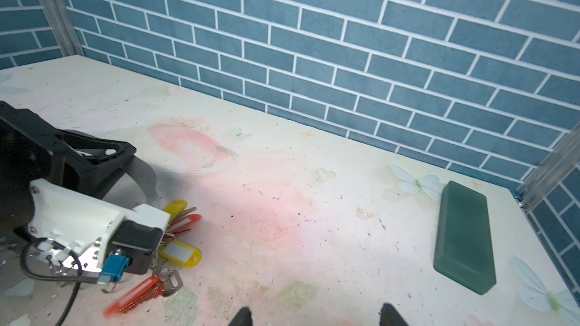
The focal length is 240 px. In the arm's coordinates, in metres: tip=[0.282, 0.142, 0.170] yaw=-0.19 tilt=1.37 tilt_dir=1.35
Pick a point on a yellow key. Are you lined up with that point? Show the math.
Yellow key: at (176, 206)
Going straight down, the gripper lands: below the picture
Offset right in the picture ≈ -0.159 m
Offset up in the picture ≈ 0.186 m
Picture right, in the arm's axes = (cos(yaw), sin(yaw)) = (cos(-0.19), sin(-0.19)) = (0.982, -0.189)
Picture up, in the arm's axes = (-sin(yaw), cos(yaw)) = (0.189, 0.982)
Move = offset right · picture right + offset up · picture up = -0.159 · (0.982, -0.189) + 0.186 · (0.189, 0.982) = (-0.121, 0.213) m
Goal = tip + move = (0.282, 0.142) + (-0.121, 0.213) = (0.161, 0.355) m
Distance to move = √((-0.121)² + 0.213²) = 0.245 m
Lined up (within 0.02 m)? 0.245 ≥ 0.02, so no
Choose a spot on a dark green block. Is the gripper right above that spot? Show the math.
Dark green block: at (463, 251)
Going straight down, the gripper lands: below the picture
Offset right in the picture ≈ 0.232 m
Offset up in the picture ≈ 0.153 m
Picture right, in the arm's axes = (cos(yaw), sin(yaw)) = (cos(-0.19), sin(-0.19)) = (0.982, -0.189)
Picture up, in the arm's axes = (-sin(yaw), cos(yaw)) = (0.189, 0.982)
Move = offset right · picture right + offset up · picture up = 0.232 · (0.982, -0.189) + 0.153 · (0.189, 0.982) = (0.257, 0.106) m
Goal = tip + move = (0.282, 0.142) + (0.257, 0.106) = (0.539, 0.248) m
Distance to move = √(0.257² + 0.106²) = 0.278 m
Lined up (within 0.02 m)? 0.278 ≥ 0.02, so no
